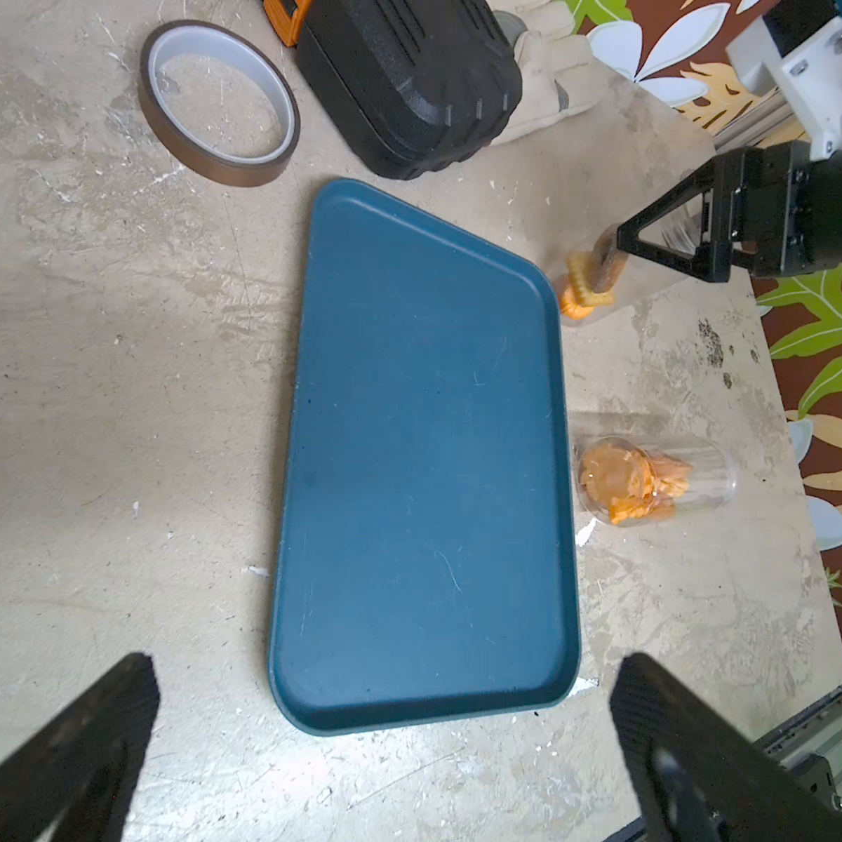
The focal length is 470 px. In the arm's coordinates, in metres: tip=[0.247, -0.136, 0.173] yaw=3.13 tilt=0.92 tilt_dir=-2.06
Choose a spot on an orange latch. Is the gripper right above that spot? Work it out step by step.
Orange latch: at (288, 30)
Where the gripper would land: (214, 624)
Offset right in the picture: about 0.006 m
Offset up in the picture: about 0.341 m
Picture right, in the arm's axes = (cos(yaw), sin(yaw)) = (cos(3.13), sin(3.13)) = (-1.000, 0.012)
Picture up, in the arm's axes = (-sin(yaw), cos(yaw)) = (-0.012, -1.000)
Move = offset right * picture right + offset up * picture up = 0.006 * (-1.000, 0.012) + 0.341 * (-0.012, -1.000) = (-0.010, -0.341) m
Target = tip + move = (0.247, -0.136) + (-0.010, -0.341) = (0.237, -0.477) m
Length of the move = sqrt((-0.010)^2 + (-0.341)^2) = 0.341 m
Lined up (within 0.02 m)? 0.341 >= 0.02, so no
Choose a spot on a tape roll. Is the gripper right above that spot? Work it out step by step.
Tape roll: at (186, 36)
Where the gripper would land: (214, 624)
Offset right in the picture: about -0.052 m
Offset up in the picture: about 0.303 m
Picture right, in the arm's axes = (cos(yaw), sin(yaw)) = (cos(3.13), sin(3.13)) = (-1.000, 0.012)
Picture up, in the arm's axes = (-sin(yaw), cos(yaw)) = (-0.012, -1.000)
Move = offset right * picture right + offset up * picture up = -0.052 * (-1.000, 0.012) + 0.303 * (-0.012, -1.000) = (0.048, -0.304) m
Target = tip + move = (0.247, -0.136) + (0.048, -0.304) = (0.295, -0.440) m
Length of the move = sqrt(0.048^2 + (-0.304)^2) = 0.308 m
Lined up (within 0.02 m)? 0.308 >= 0.02, so no
